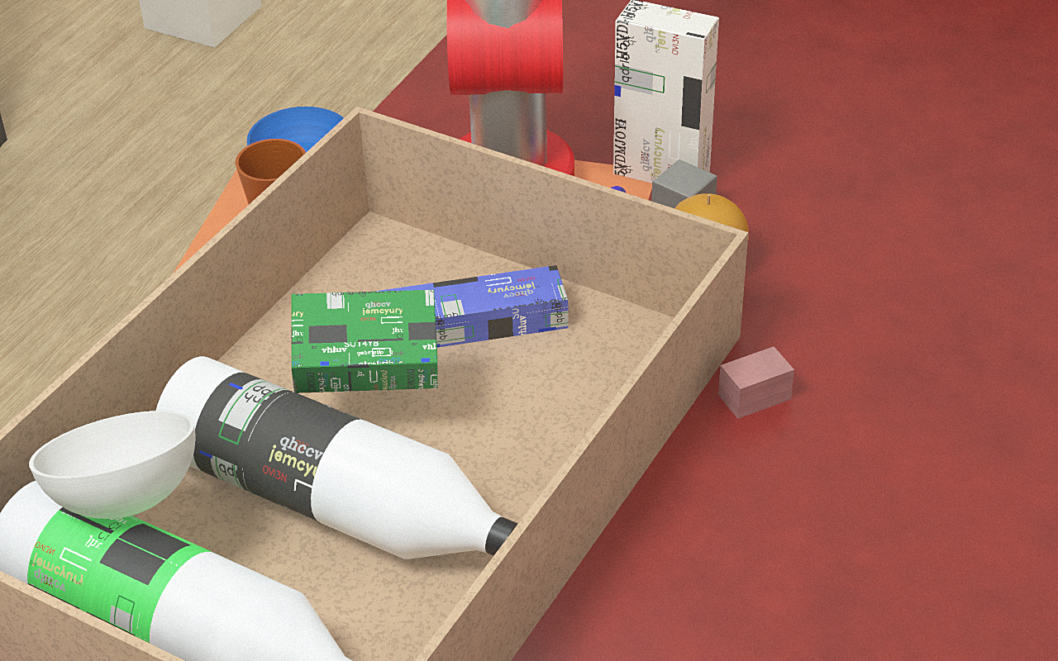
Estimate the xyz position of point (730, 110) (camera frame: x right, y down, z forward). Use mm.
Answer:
(210, -230, 1848)

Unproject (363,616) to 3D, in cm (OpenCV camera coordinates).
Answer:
(-12.7, 21.9, 135.0)

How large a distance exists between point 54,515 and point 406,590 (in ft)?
0.889

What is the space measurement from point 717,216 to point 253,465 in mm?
490

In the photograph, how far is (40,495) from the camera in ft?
4.370

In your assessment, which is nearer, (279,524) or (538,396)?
(279,524)

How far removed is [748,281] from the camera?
5.384ft

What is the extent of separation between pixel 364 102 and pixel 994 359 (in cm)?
180.3

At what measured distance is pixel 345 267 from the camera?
1663 mm

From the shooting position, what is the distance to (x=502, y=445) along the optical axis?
4.867 feet

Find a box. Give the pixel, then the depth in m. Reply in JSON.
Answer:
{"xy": [364, 341], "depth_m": 1.427}

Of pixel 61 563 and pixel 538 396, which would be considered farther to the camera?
pixel 538 396

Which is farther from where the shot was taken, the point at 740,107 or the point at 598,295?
the point at 740,107

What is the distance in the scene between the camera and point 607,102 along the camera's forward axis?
1.863m

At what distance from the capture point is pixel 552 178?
1.572m

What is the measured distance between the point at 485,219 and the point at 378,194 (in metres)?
0.121

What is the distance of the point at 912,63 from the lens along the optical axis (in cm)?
190.7

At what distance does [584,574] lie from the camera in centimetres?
138.1
